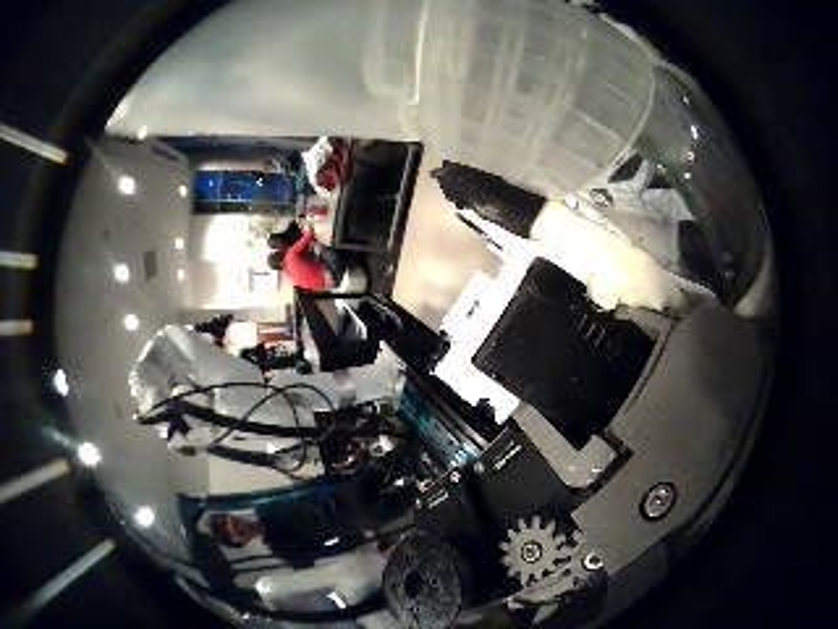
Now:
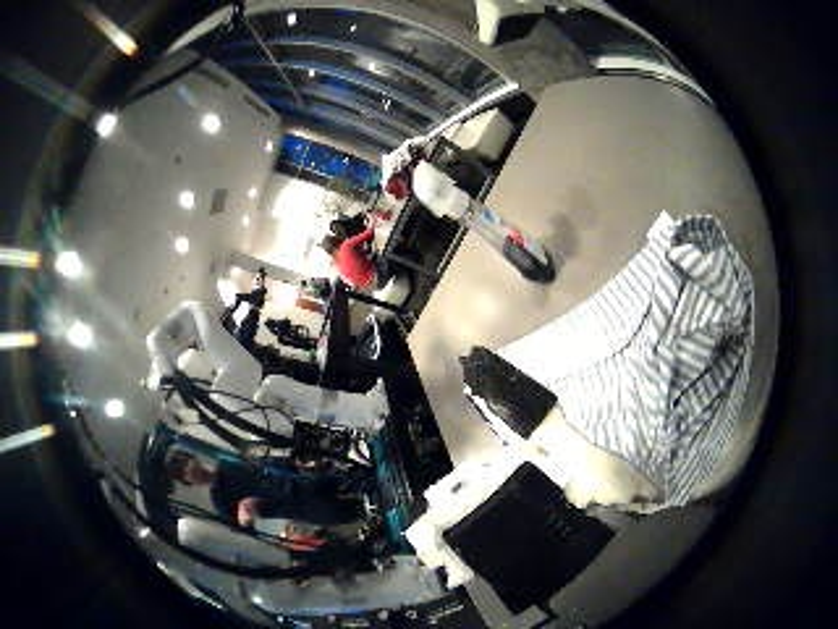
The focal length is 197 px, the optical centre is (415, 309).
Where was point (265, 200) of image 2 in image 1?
[194, 247]
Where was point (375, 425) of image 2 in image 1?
[397, 387]
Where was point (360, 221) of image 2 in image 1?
[296, 227]
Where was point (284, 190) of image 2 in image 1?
[208, 230]
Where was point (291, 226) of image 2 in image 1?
[227, 264]
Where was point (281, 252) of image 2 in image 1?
[226, 294]
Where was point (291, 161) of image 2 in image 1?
[208, 198]
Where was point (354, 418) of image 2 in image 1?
[374, 386]
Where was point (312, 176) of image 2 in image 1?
[232, 206]
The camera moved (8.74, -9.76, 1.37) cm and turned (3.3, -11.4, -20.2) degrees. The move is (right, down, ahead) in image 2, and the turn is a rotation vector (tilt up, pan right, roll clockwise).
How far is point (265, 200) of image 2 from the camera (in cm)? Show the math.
Same point in image 1: (194, 247)
Lens distortion: too large to triangulate
Depth ≈ 485.1 cm
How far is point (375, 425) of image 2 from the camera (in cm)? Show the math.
Same point in image 1: (397, 387)
Lens distortion: too large to triangulate
Depth ≈ 49.0 cm
